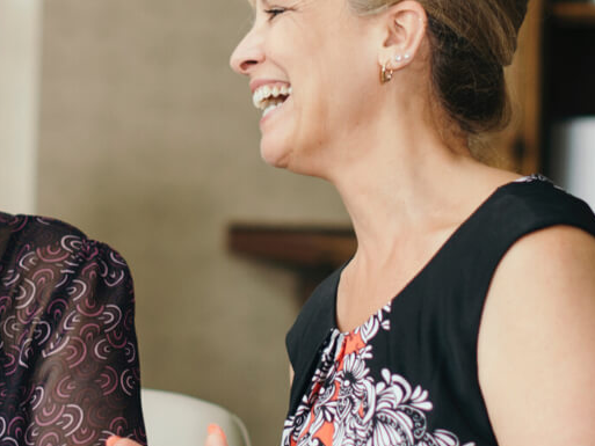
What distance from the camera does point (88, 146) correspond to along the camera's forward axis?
12.4 ft

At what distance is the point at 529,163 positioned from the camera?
366 cm

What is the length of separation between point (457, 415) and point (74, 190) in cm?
247

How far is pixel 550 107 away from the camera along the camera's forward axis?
376cm

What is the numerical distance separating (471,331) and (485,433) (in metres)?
0.09

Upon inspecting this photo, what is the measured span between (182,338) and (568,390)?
2.68m

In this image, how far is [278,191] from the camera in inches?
158

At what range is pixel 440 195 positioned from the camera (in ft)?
5.01

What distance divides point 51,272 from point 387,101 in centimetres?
41

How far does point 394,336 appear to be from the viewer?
1467 millimetres

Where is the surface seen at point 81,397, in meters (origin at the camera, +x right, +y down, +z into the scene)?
(-0.22, 0.18, 1.59)

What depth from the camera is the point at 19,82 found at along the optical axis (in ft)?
12.3

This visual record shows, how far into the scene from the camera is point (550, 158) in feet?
12.2

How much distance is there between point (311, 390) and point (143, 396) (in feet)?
1.40

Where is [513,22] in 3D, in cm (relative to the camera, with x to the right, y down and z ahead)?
(22, -20, 160)

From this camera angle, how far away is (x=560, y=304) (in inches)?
51.8

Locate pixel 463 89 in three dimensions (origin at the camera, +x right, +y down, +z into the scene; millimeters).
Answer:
(163, -131, 1563)

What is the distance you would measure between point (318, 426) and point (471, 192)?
0.27 meters
